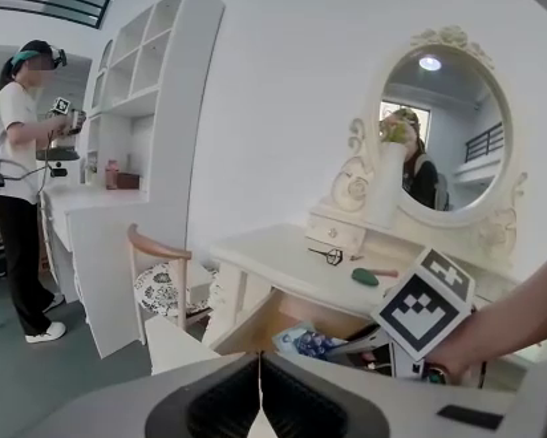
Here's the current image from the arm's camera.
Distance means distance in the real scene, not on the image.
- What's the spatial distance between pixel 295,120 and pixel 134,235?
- It's about 716 mm.
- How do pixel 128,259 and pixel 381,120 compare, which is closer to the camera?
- Pixel 381,120, I think.
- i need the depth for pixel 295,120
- Its depth is about 752 mm.
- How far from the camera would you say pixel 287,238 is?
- Somewhere near 565 mm.
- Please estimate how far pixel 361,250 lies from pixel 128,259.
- Straight line: 933 mm.
